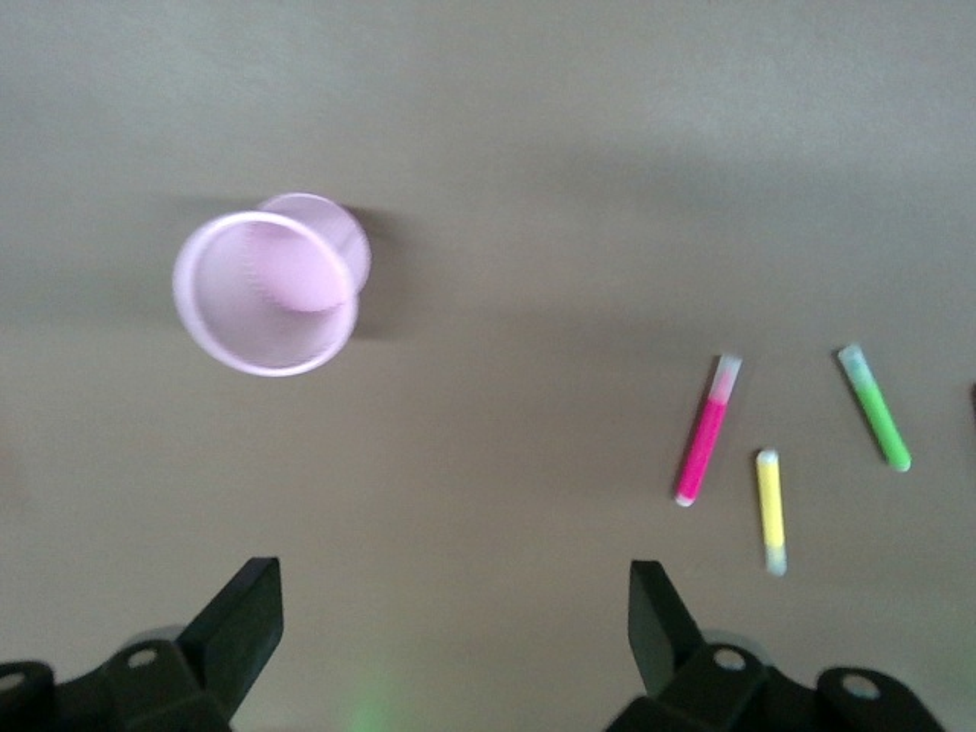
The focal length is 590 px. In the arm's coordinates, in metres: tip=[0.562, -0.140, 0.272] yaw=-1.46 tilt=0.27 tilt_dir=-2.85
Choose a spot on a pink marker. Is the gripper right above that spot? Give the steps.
Pink marker: pixel (706, 433)
Going straight down, the gripper lands at: (457, 327)
Error right in the image ≈ 0.188 m
Error up in the image ≈ -0.090 m
Image right, in the arm's axes = (cos(yaw), sin(yaw)) = (cos(-1.46), sin(-1.46)) = (0.111, -0.994)
Image up, in the arm's axes = (-sin(yaw), cos(yaw)) = (0.994, 0.111)
Move = error right × image right + error up × image up = 0.188 × (0.111, -0.994) + (-0.090) × (0.994, 0.111) = (-0.069, -0.197) m
New position = tip + move = (0.562, -0.140) + (-0.069, -0.197) = (0.493, -0.337) m
Distance to move = √((-0.069)² + (-0.197)²) = 0.209 m
Lined up (within 0.02 m)? 0.209 ≥ 0.02, so no
